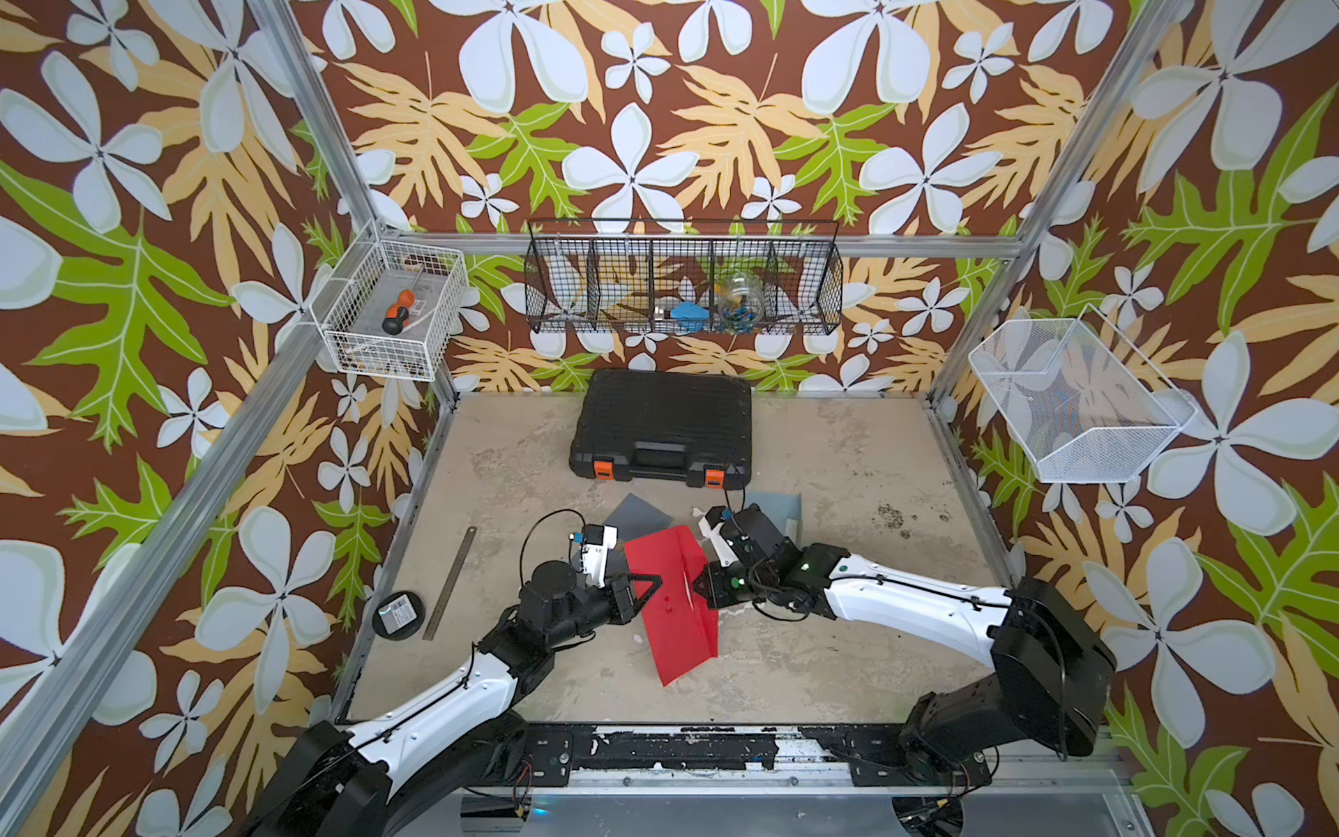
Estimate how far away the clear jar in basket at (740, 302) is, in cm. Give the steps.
Actual span: about 11.9 cm
Endpoints: (740, 270), (740, 333)
Span in the image = 333 - 270 = 63 px
Focal length: about 510 px
Distance = focal length * actual span / span in the image = 510 * 11.9 / 63 = 96.3 cm
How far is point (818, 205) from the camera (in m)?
0.910
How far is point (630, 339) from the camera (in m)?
1.149
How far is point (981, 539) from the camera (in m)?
1.020
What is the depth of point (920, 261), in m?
1.003
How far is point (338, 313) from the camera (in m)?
0.799
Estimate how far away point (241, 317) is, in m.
0.651
